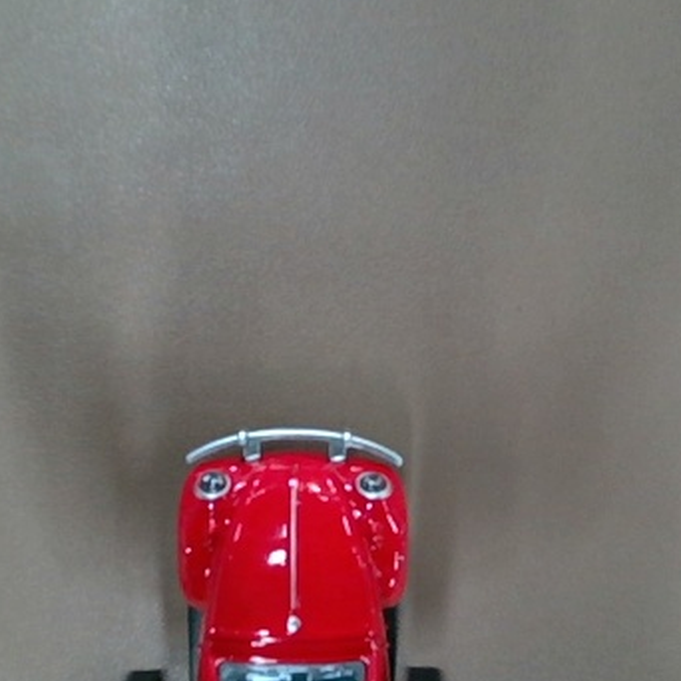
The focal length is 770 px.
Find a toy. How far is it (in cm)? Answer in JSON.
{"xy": [291, 536], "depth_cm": 13.4}
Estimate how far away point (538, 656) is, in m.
0.173
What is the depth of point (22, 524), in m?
0.161
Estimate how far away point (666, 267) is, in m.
0.161
